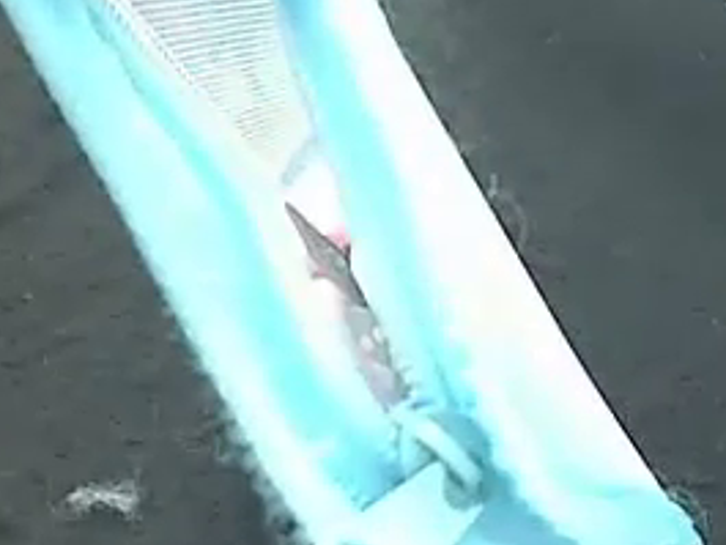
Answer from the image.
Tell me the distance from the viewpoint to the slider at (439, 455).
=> 14.9 centimetres
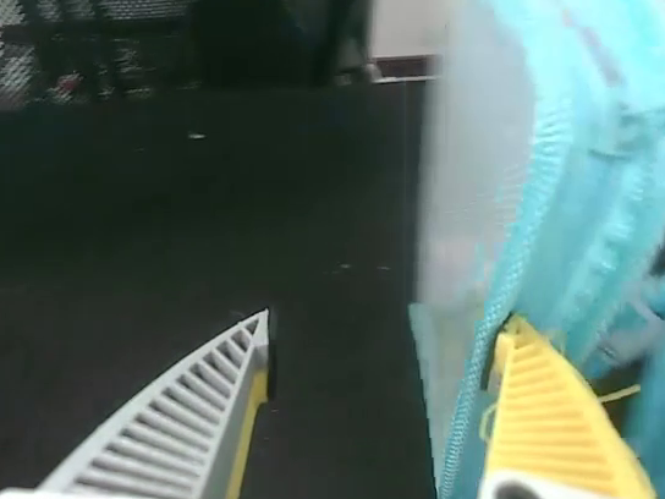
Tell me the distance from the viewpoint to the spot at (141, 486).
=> 8.1 centimetres
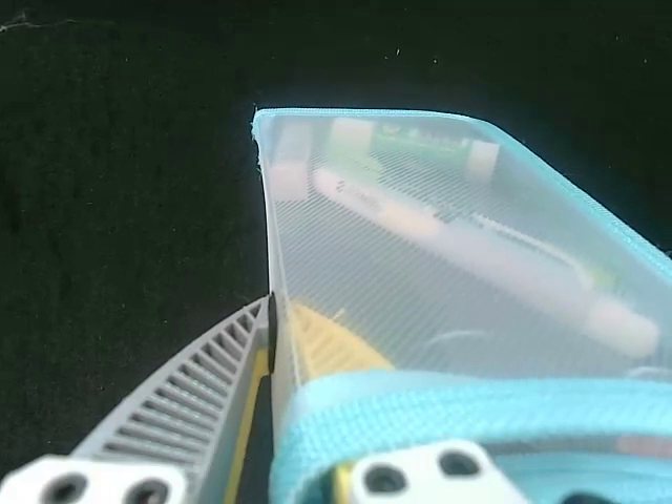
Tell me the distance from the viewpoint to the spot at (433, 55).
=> 32.8 centimetres
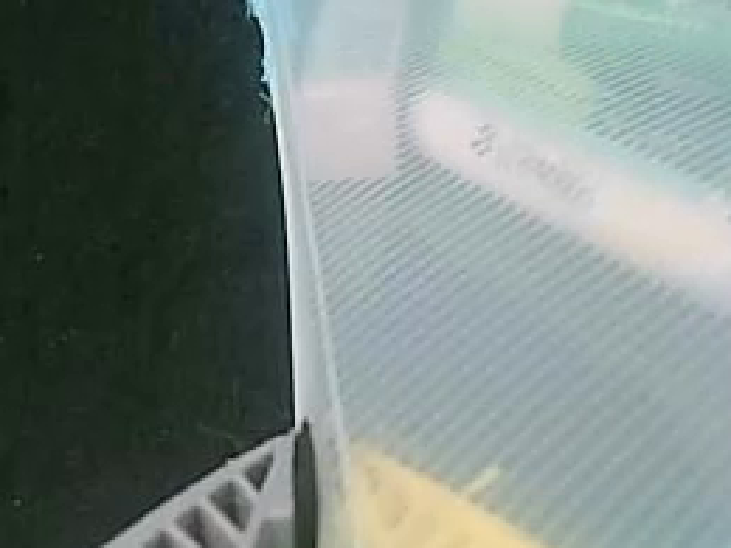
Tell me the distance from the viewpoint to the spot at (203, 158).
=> 32.0 centimetres
